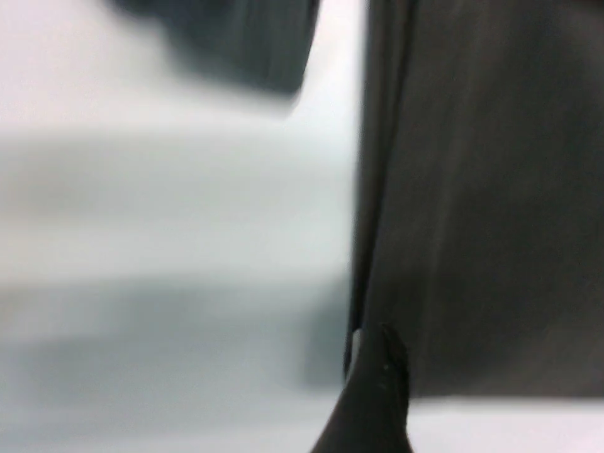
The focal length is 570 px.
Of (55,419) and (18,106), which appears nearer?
(18,106)

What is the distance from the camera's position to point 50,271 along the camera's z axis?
185 mm

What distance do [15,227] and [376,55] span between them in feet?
0.41

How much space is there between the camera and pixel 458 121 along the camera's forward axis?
190 millimetres

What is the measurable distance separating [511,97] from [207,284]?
120 mm

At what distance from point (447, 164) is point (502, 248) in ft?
0.12

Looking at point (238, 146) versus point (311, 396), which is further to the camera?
point (311, 396)

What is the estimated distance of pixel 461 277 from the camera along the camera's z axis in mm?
203

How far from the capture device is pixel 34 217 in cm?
18.1

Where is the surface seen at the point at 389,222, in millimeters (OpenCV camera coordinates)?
(30, -1, 195)

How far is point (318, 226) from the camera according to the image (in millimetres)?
193

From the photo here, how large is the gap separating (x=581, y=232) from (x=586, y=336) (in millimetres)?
42

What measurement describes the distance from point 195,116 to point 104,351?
8.5cm

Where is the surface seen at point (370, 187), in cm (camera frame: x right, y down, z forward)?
(2.3, -1.3, 19.2)

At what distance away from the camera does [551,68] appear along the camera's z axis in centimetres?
19.0

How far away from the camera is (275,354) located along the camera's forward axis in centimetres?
20.2

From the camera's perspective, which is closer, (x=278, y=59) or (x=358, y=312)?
(x=278, y=59)

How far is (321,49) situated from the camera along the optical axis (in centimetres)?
18.2

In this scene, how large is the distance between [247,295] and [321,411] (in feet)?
0.18

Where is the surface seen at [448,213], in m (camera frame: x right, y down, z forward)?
(0.051, -0.004, 0.197)

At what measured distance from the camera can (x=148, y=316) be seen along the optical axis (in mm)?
193
